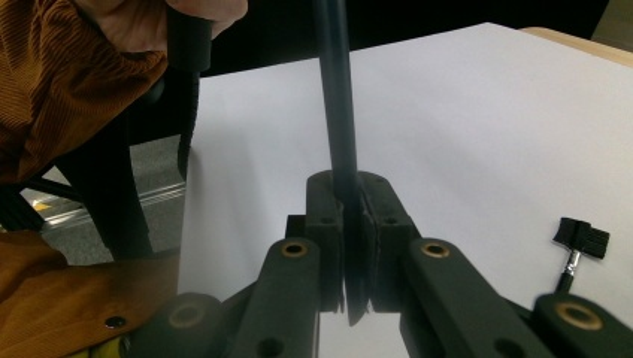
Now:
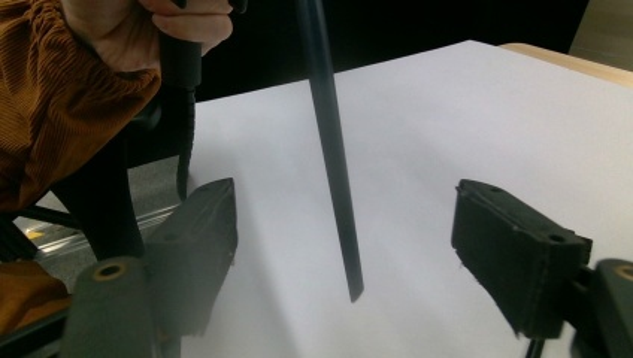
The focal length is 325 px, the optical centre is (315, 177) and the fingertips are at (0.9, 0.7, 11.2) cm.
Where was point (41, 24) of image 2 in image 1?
out of view
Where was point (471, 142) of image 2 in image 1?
[483, 127]
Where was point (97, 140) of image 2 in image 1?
[100, 120]
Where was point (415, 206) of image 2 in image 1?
[422, 190]
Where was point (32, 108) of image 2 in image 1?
[33, 84]
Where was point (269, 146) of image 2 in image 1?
[274, 125]
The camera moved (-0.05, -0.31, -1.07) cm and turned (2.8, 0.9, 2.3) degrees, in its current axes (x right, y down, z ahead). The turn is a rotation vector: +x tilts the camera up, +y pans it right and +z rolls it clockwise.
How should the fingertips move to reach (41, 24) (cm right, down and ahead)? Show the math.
In image 1: out of view, so can't triangulate
Depth ≈ 19.5 cm
Right of the camera ≈ -16.6 cm
Down from the camera ≈ -9.3 cm
Offset = (right, down, depth) − fingertips = (-16.6, -9.3, 19.5) − (0.9, 0.7, 11.2) = (-17.5, -10.0, 8.3) cm
Between the fingers? no
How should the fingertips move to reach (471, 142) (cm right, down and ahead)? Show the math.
In image 1: (483, 127)
Lens distortion: small
Corrected for the turn = (483, 127) rotated by (-2.8, -0.9, -2.3) degrees = (474, 137)
Parallax in y = 137 − 142 = -5 px, too small to triangulate
Depth ≈ 32.3 cm
Right of the camera = (x − centre x) × depth ÷ focal length = (471 − 315) × 32.3 ÷ 325 = 15.5 cm
Down from the camera = (y − centre y) × depth ÷ focal length = (142 − 177) × 32.3 ÷ 325 = -3.5 cm
Offset = (right, down, depth) − fingertips = (15.5, -3.5, 32.3) − (0.9, 0.7, 11.2) = (14.6, -4.2, 21.1) cm
Between the fingers? no
